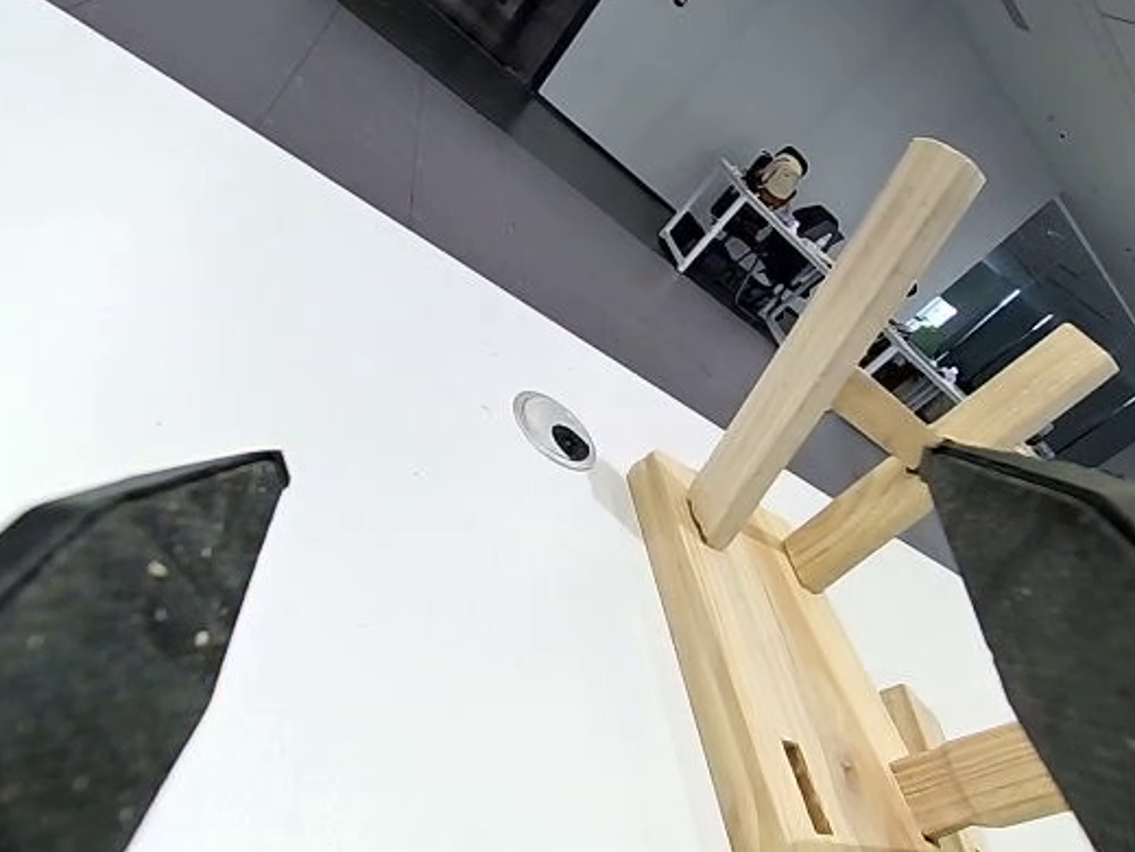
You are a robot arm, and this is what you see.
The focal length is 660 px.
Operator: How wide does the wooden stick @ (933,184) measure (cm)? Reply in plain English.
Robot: Just about 3.4 centimeters.
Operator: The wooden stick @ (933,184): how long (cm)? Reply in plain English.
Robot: Around 20.5 centimeters, longest side.
